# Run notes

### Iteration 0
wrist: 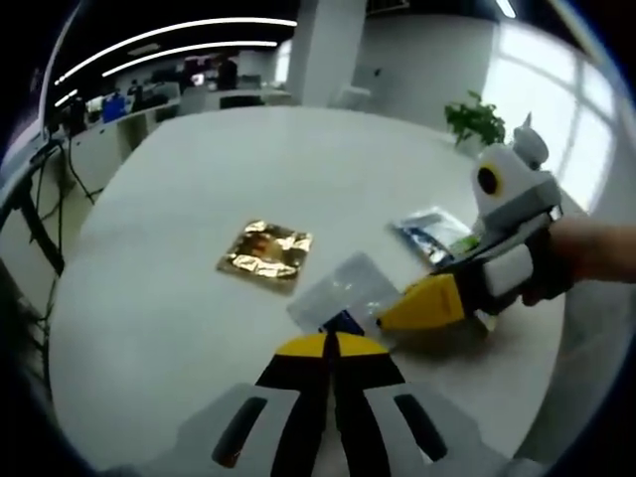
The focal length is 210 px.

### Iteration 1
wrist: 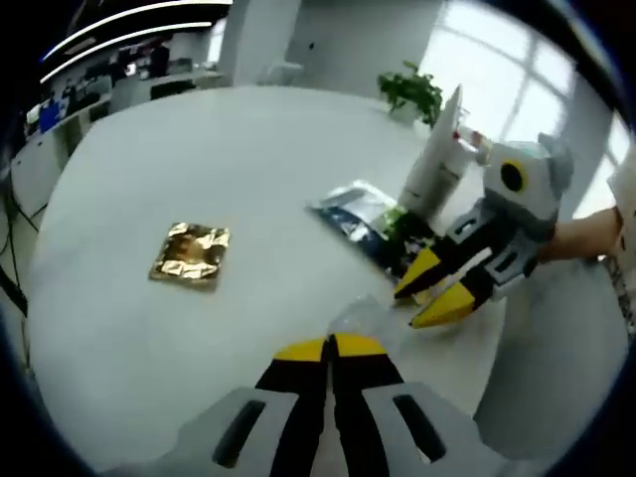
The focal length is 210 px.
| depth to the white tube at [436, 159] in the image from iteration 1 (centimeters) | 21 |

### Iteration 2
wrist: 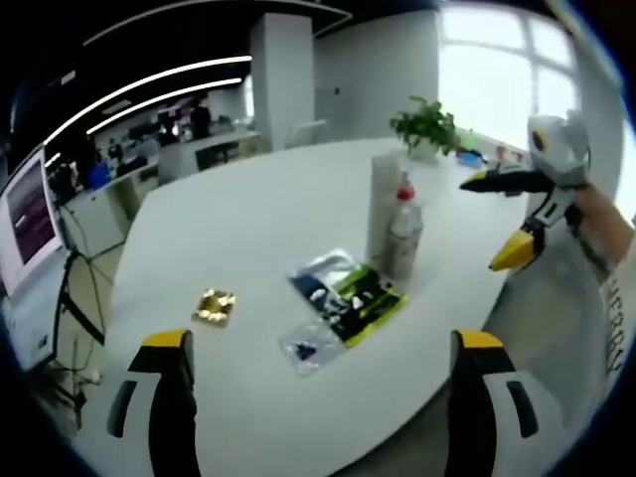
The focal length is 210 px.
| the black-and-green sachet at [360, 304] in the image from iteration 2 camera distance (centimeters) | 29 |
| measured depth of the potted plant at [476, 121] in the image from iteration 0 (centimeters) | 67 |

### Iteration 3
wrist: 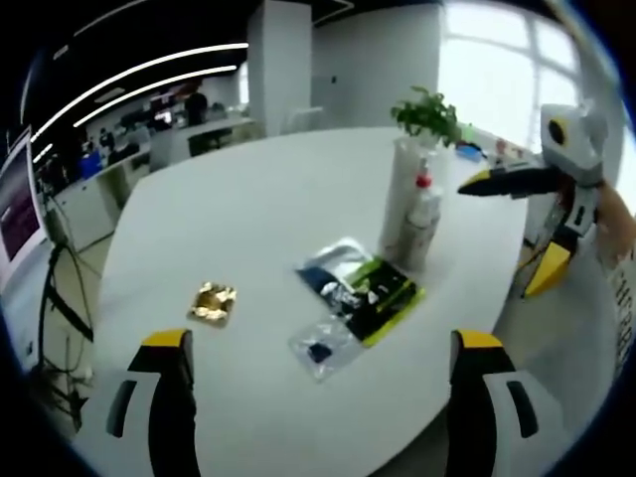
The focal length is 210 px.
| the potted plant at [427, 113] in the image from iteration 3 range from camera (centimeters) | 78 |

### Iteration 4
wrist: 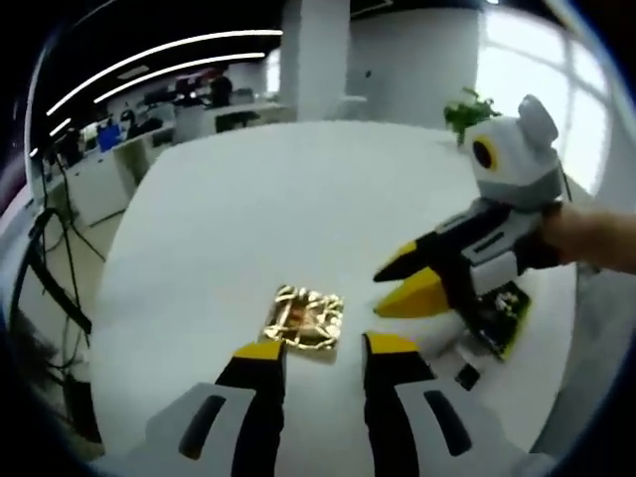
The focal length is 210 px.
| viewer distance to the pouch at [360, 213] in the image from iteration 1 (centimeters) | 24 |
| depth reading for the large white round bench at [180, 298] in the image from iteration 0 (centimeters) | 12 |
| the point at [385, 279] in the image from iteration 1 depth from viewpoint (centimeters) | 19 |
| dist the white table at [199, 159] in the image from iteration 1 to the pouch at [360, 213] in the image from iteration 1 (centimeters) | 24 |
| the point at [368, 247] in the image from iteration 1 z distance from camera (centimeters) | 21 |
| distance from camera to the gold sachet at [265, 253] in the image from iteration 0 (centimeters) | 17 |
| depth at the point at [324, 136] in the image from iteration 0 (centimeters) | 47 |
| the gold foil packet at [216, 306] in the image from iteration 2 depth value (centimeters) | 28 |
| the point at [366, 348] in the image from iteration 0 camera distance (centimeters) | 9 |
